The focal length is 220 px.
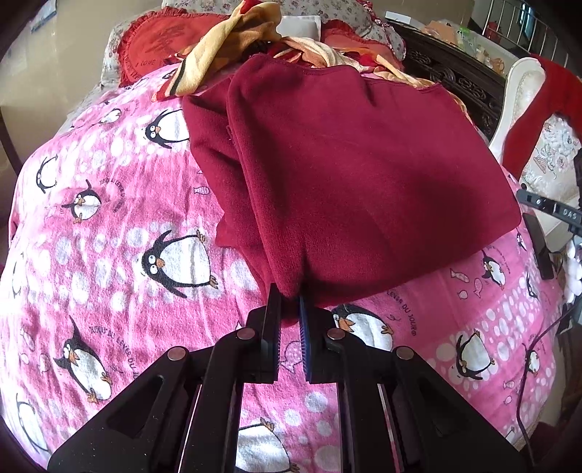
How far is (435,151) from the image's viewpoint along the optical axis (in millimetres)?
201

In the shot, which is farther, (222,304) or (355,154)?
(355,154)

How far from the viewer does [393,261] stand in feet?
0.452

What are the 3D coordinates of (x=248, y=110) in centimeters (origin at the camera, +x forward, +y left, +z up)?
(16.4, 3.2, 10.7)

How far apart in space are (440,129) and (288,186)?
236mm

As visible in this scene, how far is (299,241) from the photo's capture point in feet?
0.391

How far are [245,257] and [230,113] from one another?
0.370 feet

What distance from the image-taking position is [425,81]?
44.0 centimetres

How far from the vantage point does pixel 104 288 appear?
11.7 centimetres

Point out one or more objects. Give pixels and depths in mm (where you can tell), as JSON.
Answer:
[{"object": "white chair", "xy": [521, 108]}, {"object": "pink penguin-print blanket", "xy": [109, 218], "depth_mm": 140}, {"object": "dark red knit garment", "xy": [349, 175], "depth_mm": 164}]

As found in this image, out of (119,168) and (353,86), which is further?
(353,86)

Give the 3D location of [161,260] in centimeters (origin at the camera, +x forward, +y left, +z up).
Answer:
(13.9, 8.9, -1.6)

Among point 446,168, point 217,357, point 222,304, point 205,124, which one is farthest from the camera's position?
point 446,168

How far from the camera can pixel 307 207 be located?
0.134m

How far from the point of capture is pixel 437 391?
0.149 feet

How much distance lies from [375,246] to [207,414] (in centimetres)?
12.8

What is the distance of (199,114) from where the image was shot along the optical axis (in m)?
0.158

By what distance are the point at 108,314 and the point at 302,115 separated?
0.225 m
